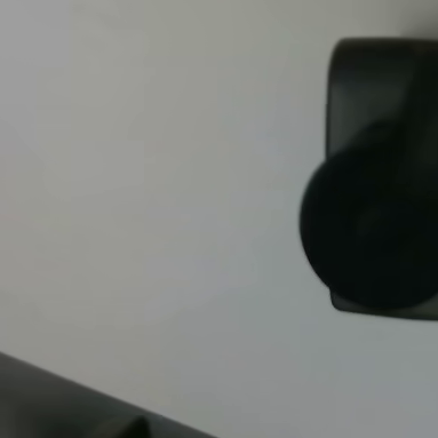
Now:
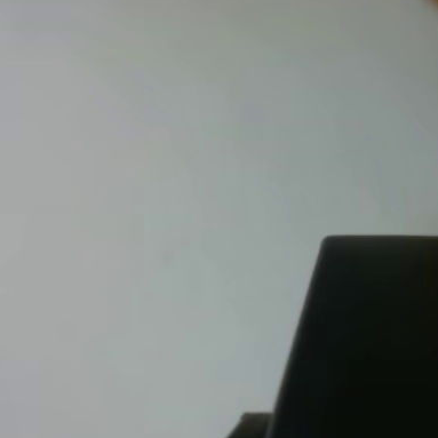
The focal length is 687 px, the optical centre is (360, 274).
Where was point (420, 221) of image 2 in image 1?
out of view
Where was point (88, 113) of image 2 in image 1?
out of view
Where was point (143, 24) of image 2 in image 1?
out of view
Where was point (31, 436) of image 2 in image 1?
out of view
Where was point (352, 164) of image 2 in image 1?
out of view
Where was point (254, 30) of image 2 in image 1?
out of view
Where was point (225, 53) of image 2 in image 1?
out of view
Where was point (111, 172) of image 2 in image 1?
out of view
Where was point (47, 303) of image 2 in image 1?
out of view
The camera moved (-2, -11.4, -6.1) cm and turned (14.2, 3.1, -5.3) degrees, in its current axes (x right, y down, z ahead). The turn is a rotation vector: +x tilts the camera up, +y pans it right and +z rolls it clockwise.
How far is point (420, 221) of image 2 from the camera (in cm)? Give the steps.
Match in image 1: out of view, so can't triangulate
Estimated depth ≈ 32.5 cm
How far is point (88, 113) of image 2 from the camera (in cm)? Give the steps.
Match in image 1: out of view, so can't triangulate
Estimated depth ≈ 33.0 cm
